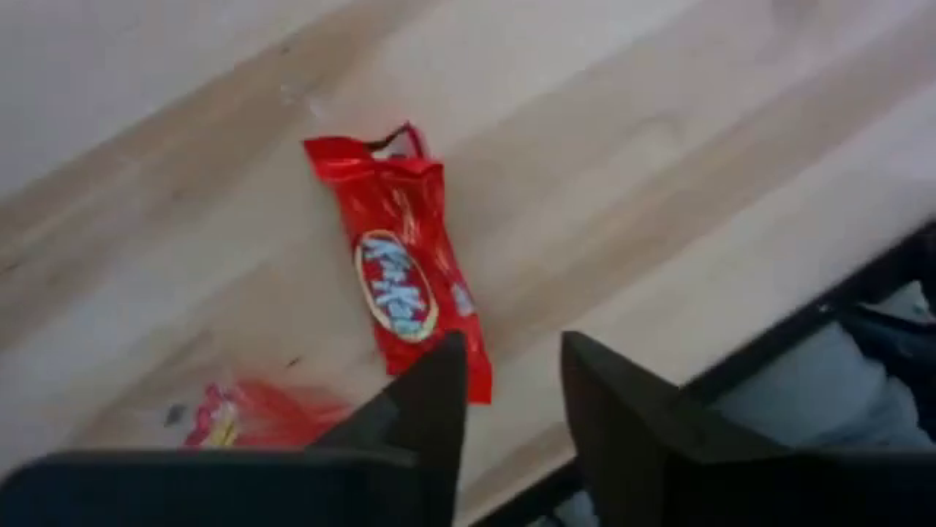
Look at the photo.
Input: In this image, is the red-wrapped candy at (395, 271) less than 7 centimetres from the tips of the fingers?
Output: Yes.
